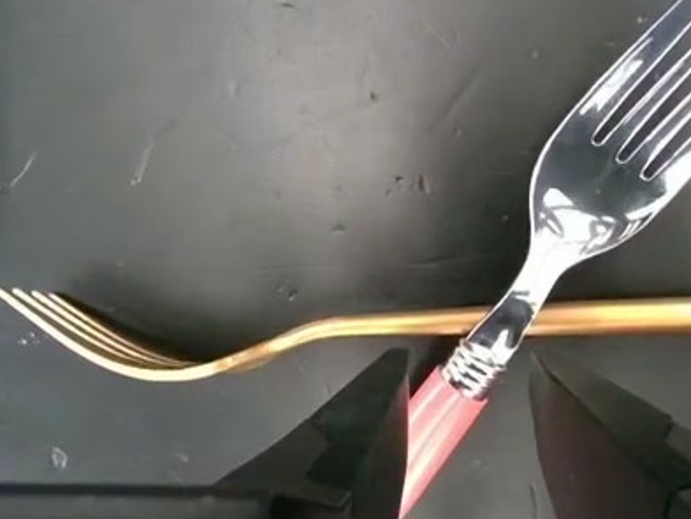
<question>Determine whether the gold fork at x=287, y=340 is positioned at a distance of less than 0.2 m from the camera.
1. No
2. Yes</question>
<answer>2</answer>
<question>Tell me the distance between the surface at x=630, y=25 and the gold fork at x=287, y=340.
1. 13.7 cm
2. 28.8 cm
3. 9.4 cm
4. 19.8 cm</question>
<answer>3</answer>
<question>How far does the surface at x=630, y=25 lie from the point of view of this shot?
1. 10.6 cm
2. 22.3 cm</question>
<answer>1</answer>
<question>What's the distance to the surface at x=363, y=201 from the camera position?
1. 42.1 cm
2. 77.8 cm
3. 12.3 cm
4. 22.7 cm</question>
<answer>3</answer>
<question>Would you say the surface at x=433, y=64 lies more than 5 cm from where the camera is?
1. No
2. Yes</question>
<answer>2</answer>
